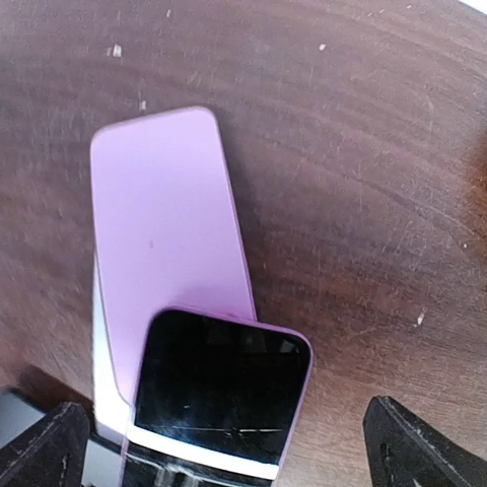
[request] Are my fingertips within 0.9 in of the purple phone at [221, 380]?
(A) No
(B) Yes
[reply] A
